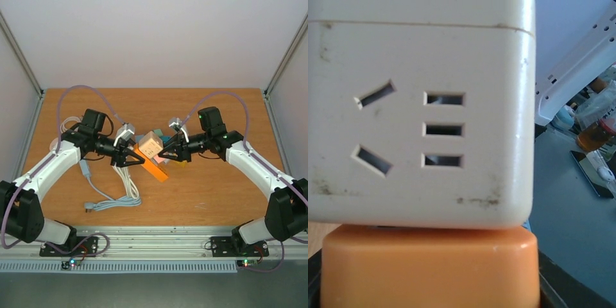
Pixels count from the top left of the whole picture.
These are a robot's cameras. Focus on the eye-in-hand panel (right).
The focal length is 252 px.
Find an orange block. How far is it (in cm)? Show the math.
Pixel: (430, 269)
Opposite edges: (321, 266), (538, 266)
Size in pixels = 538 - 321 = 217 px
Real size ~ 5.2 cm
Distance from the camera = focal length * real size / size in pixels = 252 * 5.2 / 217 = 6.0 cm
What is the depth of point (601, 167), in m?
0.800
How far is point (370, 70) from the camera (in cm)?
5.4
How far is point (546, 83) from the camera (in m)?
0.408
